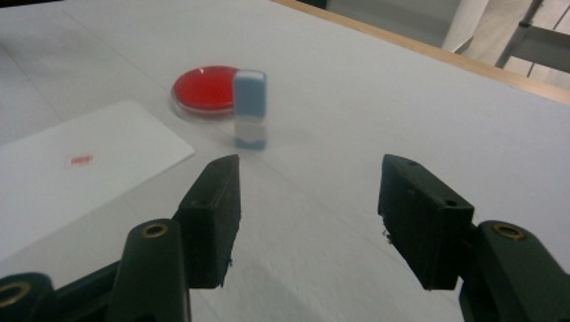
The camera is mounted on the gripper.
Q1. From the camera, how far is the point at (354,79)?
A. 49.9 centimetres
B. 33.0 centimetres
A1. B

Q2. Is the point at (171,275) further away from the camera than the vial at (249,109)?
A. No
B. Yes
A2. A

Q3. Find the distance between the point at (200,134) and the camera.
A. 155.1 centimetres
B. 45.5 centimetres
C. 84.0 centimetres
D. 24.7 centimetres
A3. D

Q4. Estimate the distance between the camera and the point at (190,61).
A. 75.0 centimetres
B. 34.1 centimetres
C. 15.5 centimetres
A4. B

